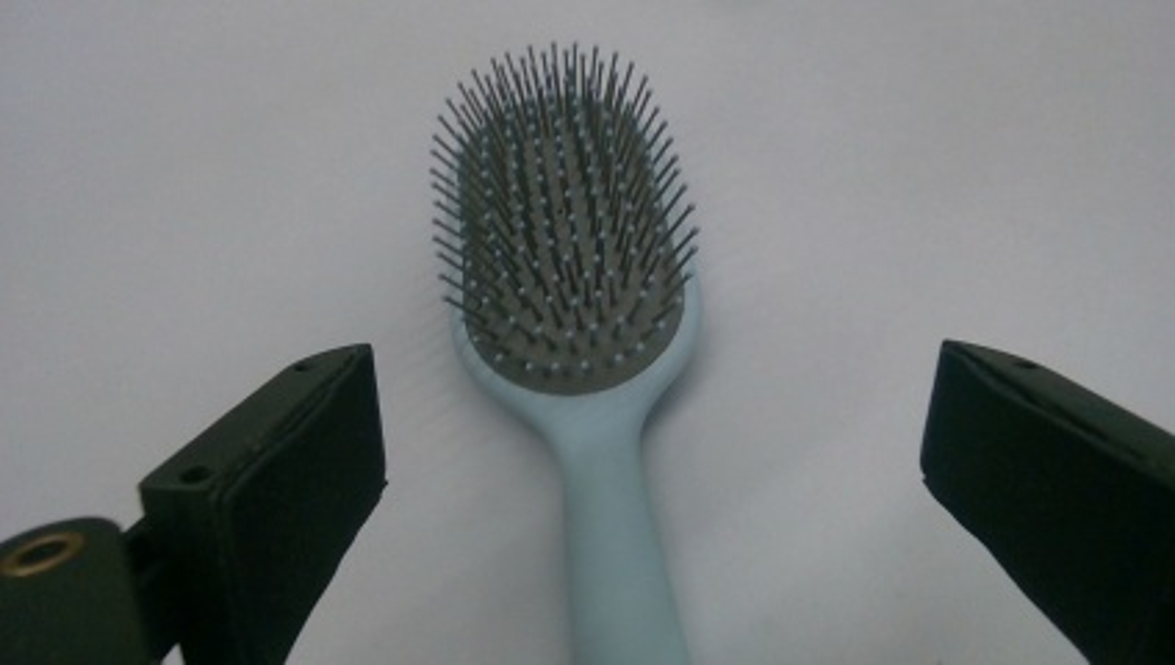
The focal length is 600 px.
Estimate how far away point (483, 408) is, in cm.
17.6
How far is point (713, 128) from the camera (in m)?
0.21
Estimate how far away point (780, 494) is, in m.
0.16
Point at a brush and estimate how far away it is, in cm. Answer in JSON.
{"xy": [563, 239], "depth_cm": 16.7}
